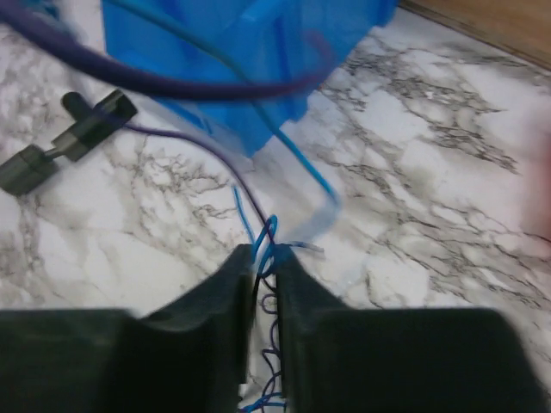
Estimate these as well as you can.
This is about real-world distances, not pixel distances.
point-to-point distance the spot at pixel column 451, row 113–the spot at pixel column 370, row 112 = 6.3 centimeters
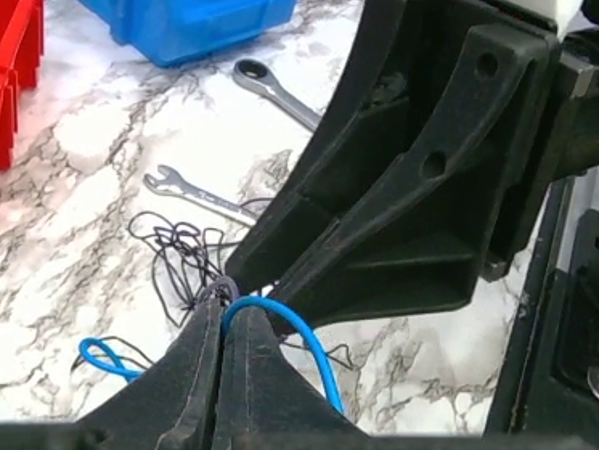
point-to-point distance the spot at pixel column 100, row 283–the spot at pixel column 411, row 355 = 20.0 centimeters
